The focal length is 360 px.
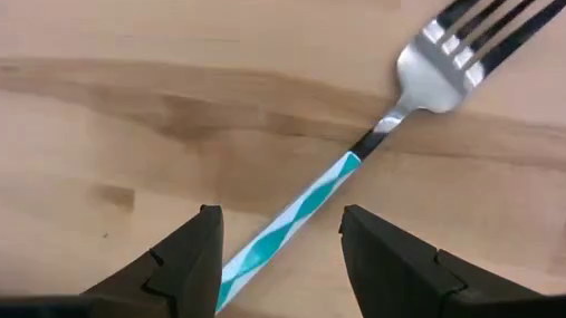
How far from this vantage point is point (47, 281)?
6.60 inches

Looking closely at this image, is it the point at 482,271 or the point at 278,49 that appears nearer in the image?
the point at 482,271

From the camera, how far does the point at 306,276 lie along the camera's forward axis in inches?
6.09

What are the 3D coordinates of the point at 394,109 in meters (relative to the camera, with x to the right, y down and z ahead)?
(0.042, -0.018, 0.140)

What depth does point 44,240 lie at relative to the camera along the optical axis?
16.5cm

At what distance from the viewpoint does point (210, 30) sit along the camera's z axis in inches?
5.65

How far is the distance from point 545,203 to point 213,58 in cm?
13.9

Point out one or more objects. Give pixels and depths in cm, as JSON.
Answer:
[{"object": "fork", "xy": [314, 204], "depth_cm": 14.3}]

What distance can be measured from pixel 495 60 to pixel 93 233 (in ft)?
0.588

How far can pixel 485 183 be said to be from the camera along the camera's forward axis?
0.144 meters

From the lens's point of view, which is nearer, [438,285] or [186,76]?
[438,285]

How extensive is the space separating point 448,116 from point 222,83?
88mm

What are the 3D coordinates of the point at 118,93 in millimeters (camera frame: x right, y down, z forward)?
(-70, -28, 151)

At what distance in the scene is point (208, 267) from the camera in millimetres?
80

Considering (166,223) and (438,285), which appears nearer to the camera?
(438,285)

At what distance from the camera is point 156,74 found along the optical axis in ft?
0.486

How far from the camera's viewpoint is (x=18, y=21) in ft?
0.492

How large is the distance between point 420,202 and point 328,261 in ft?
0.144
